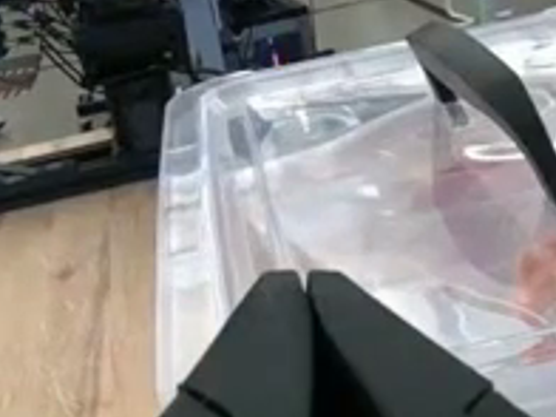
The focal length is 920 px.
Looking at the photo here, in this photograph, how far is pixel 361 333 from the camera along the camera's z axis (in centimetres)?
8.8

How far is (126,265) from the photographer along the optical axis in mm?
595

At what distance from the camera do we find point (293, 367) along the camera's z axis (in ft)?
0.26

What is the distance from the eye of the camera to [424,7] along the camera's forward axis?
413.1 centimetres

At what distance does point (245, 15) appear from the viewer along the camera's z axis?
2.74 meters

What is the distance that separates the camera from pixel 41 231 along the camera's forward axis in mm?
681

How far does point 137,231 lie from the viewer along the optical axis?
0.65 meters

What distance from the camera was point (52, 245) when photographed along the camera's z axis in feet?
2.13

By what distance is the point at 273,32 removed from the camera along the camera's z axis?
2.72m
